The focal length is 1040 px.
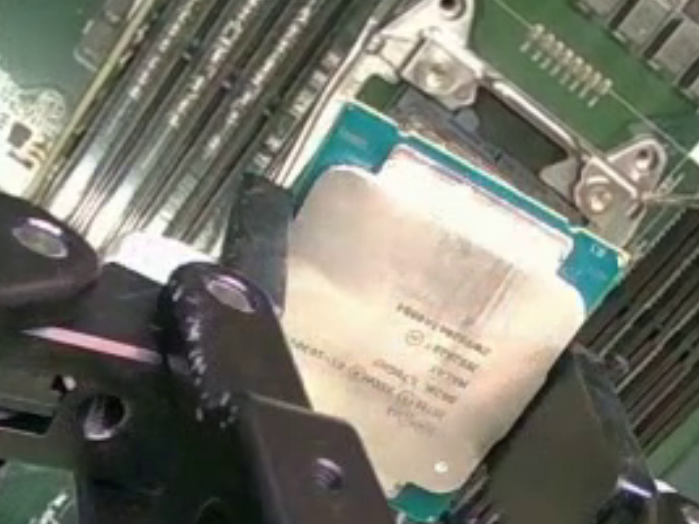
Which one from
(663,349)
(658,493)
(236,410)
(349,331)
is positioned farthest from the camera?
(663,349)

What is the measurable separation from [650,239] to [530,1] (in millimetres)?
63

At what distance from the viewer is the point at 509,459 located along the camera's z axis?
0.478ft

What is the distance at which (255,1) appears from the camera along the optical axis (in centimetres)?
22.4

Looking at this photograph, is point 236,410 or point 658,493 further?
point 658,493

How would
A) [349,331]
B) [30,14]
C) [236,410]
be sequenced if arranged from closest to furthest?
[236,410], [349,331], [30,14]

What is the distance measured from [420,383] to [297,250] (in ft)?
0.08

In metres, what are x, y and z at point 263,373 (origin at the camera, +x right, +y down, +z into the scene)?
(-0.008, 0.011, 0.100)

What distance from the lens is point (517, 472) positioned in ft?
0.47

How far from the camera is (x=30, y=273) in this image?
0.324ft

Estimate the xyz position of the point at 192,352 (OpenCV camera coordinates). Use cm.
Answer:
(-1.5, 0.9, 10.0)

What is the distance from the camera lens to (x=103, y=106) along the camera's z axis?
231 mm

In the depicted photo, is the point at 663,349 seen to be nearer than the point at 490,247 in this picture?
No

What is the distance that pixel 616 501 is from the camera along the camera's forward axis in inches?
4.77

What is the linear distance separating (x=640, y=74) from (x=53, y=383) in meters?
0.17

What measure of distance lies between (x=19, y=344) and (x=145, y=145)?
137 mm

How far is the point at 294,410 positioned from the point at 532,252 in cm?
5.9

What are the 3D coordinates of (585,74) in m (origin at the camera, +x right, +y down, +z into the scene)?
(0.051, -0.040, 0.231)

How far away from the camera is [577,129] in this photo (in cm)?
23.6

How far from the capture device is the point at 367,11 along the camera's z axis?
0.742ft

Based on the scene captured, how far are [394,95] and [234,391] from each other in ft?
0.49

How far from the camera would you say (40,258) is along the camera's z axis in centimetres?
10.2

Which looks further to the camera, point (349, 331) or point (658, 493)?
point (349, 331)
